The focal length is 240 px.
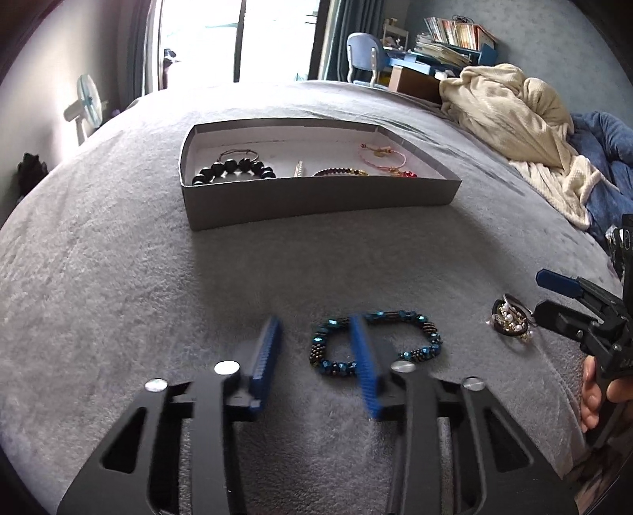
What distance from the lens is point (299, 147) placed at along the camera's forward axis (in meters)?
0.308

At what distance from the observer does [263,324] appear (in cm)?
12.0

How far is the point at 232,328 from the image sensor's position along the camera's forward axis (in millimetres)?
115

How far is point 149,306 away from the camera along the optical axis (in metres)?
0.112

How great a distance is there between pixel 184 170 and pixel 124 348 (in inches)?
6.03

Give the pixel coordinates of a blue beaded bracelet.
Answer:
[415,349]

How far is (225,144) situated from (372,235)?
238 mm

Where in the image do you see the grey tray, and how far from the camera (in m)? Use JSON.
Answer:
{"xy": [316, 202], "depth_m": 0.188}

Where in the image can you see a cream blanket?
[510,115]

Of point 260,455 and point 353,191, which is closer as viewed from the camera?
point 260,455

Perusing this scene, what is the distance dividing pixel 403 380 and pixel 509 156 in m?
1.124

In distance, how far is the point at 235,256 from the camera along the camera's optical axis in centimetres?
15.1

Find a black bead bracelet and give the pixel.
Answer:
(234, 170)

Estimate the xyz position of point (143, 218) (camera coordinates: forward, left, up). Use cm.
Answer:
(16.4, 14.5, 3.6)

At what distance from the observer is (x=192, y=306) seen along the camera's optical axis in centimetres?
11.9

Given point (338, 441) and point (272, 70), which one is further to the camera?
point (272, 70)

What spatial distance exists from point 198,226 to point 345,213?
0.395 feet

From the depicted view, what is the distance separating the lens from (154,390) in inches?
2.38

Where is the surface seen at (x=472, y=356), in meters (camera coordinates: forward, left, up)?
(0.117, -0.094, -0.057)

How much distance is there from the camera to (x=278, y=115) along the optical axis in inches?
17.25
